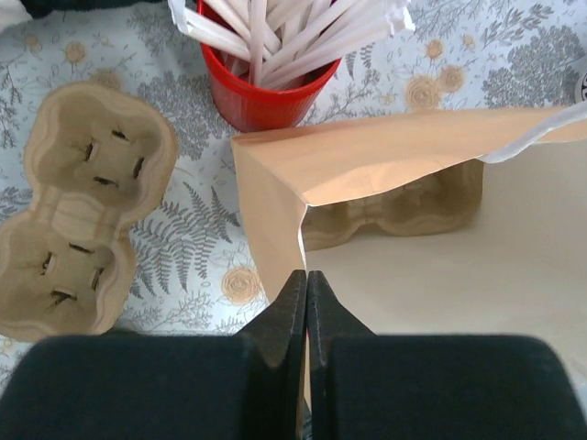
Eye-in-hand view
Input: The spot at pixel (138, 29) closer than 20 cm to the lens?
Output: no
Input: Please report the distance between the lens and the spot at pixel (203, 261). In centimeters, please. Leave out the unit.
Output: 41.1
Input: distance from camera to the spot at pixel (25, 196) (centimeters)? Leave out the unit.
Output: 38.6
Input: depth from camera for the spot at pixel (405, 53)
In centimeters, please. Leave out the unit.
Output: 43.7
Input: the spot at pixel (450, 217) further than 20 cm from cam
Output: yes
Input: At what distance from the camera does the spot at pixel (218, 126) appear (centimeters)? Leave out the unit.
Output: 41.0
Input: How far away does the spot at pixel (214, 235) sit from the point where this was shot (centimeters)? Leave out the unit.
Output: 41.2
